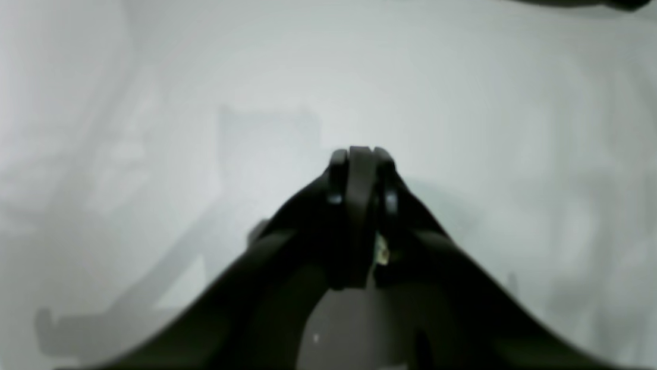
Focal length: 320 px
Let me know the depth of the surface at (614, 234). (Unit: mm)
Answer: Depth: 127 millimeters.
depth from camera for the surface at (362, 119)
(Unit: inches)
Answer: I'd estimate 5.0 inches.
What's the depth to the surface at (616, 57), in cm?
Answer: The depth is 13.1 centimeters.
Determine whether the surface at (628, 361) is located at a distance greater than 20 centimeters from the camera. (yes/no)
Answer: no
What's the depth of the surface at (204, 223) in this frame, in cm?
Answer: Looks like 12.2 centimeters.
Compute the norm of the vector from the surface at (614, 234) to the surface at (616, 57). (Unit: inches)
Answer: About 3.1 inches, straight-line.
